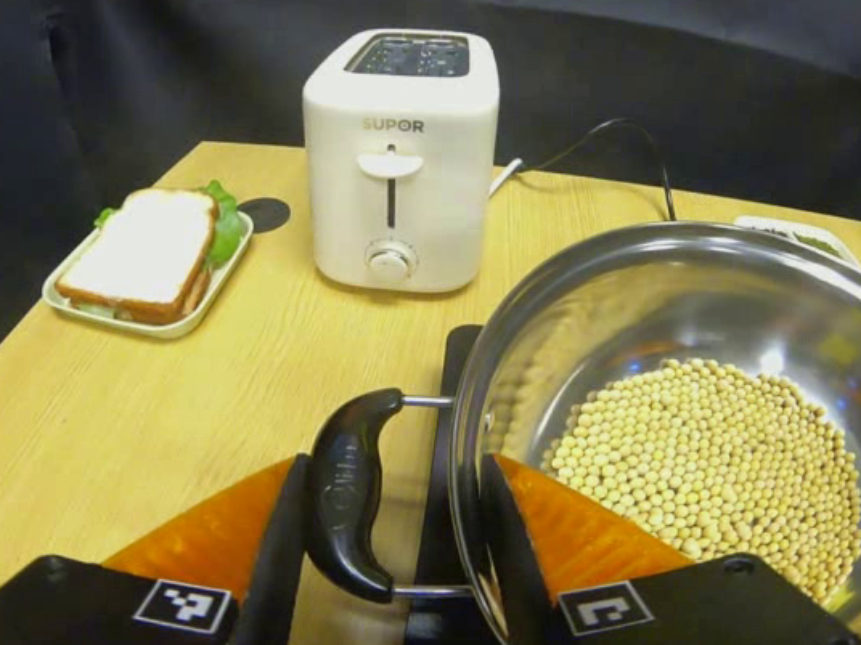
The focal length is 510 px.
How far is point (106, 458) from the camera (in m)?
0.26
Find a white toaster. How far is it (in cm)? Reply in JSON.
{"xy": [405, 92], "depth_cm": 28.7}
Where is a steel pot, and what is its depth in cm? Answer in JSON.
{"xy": [662, 292], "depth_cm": 23.9}
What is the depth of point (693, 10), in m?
0.48
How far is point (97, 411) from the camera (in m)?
0.28
